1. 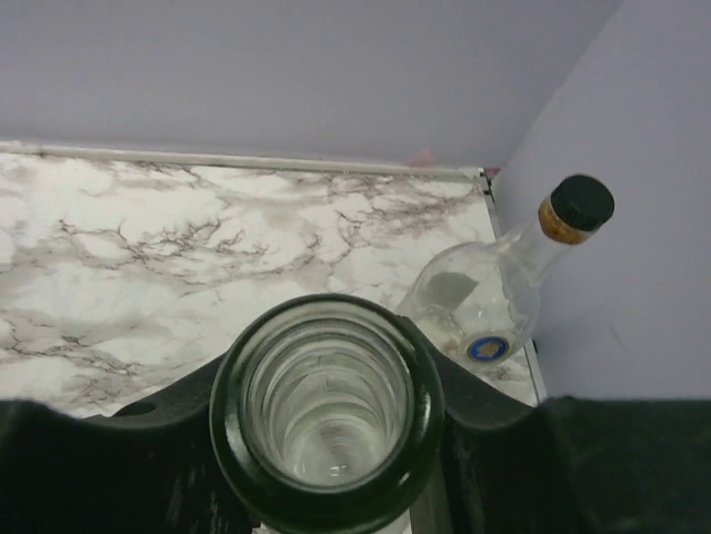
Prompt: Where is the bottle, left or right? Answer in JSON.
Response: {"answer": "right"}

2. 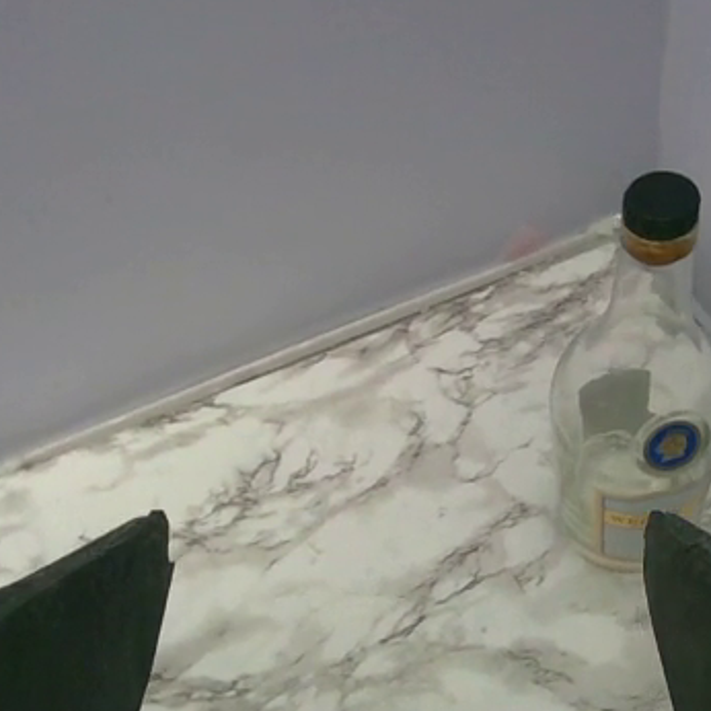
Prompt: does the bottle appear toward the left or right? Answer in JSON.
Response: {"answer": "right"}

